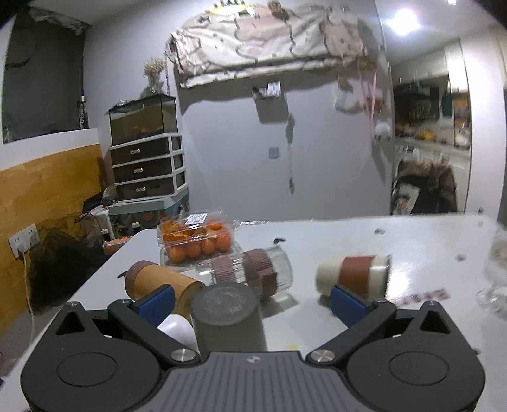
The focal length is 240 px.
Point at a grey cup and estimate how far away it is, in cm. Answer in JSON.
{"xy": [227, 317], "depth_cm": 17.6}
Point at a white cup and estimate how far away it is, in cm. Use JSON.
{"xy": [176, 328], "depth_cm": 23.4}
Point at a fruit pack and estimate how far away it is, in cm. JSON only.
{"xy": [195, 242], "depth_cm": 46.7}
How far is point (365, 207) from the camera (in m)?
1.20
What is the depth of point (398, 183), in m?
1.13
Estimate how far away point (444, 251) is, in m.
0.40
